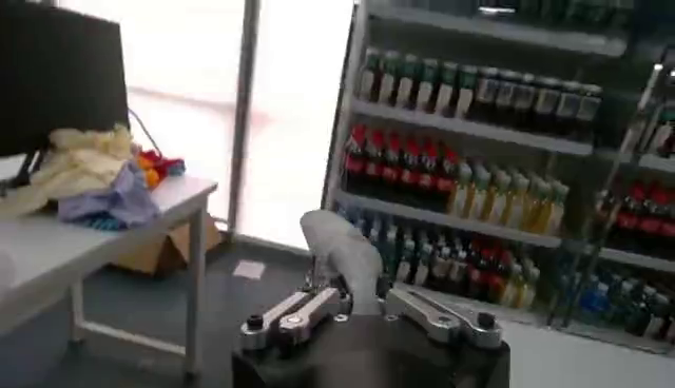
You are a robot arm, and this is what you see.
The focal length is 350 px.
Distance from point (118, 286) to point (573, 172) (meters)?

2.1

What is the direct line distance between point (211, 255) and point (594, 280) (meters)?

1.9

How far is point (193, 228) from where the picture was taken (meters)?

1.1

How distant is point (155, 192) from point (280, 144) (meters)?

1.2

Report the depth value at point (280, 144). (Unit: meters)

2.0

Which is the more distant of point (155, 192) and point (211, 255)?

point (211, 255)

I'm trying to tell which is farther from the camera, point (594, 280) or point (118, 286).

point (118, 286)

